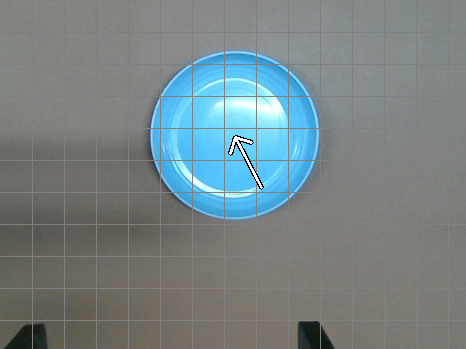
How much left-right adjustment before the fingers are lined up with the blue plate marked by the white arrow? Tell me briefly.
Estimate: 5.4cm to the right.
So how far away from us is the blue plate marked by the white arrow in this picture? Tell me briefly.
Roughly 51.5cm from the viewpoint.
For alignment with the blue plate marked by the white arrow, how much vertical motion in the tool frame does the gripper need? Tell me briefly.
That's 6.2cm up, gripper frame.
